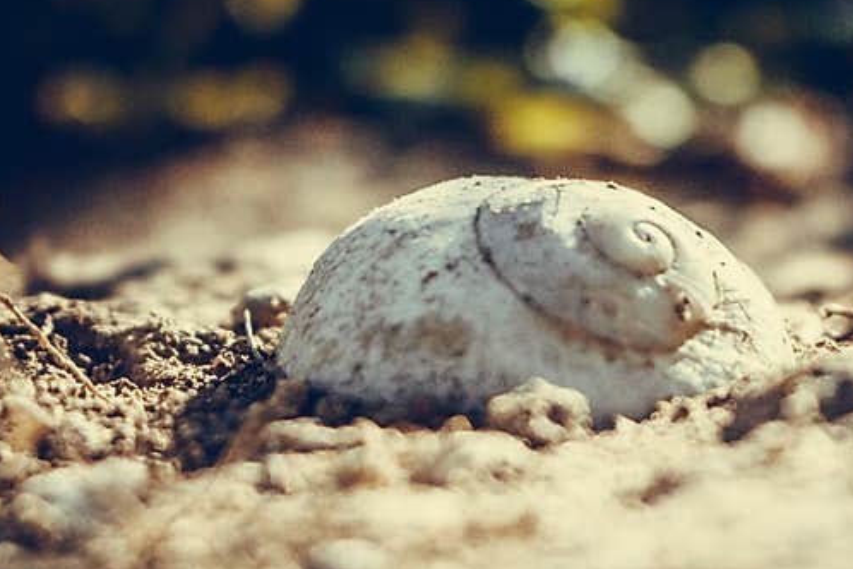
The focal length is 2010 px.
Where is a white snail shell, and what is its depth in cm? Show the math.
Pixel: (530, 300)
Opposite edges: (298, 300), (771, 300)
Apparent span = 771 − 298 = 473 px
Physical span ≈ 2.8 cm
Distance = focal length × physical span / apparent span = 2010 × 2.8 / 473 = 11.9 cm
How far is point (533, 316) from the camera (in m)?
0.116
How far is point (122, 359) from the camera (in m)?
0.130
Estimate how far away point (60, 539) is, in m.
0.107
